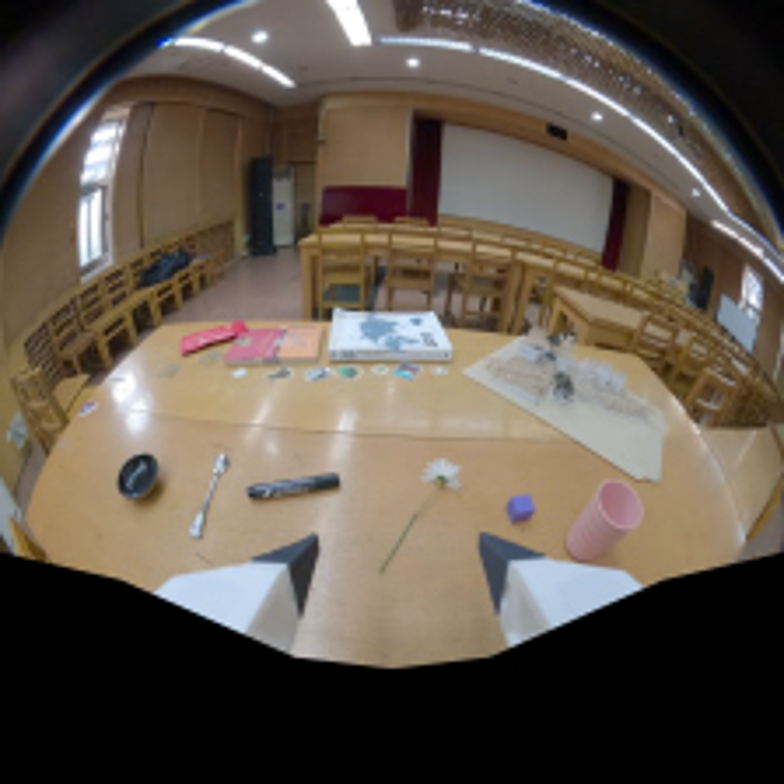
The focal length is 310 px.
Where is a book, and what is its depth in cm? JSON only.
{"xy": [390, 337], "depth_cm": 72.3}
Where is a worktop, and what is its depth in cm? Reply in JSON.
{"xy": [369, 446], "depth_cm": 48.9}
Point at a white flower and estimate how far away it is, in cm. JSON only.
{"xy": [439, 474], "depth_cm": 43.3}
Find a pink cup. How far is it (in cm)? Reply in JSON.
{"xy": [603, 519], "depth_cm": 27.6}
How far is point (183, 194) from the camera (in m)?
2.661
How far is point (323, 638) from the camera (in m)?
0.246
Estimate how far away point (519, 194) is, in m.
5.225
